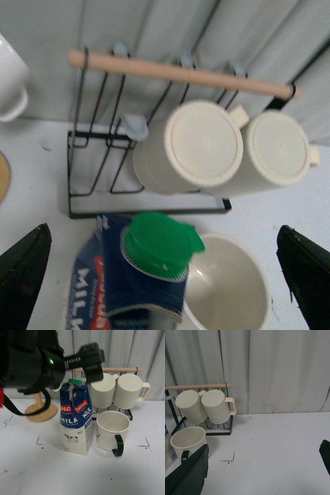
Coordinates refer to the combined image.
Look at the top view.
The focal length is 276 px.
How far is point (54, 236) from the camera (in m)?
0.306
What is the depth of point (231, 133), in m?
0.234
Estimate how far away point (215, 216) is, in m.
0.385
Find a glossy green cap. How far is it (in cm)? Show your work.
Position in the image: (162, 245)
Opposite edges: (131, 221), (188, 264)
Apparent size = sqrt((188 - 131)^2 + (264 - 221)^2) = 71 px
Physical size: about 3.0 cm
Distance from the camera = focal length * physical size / apparent size = 276 * 3.0 / 71 = 11.7 cm
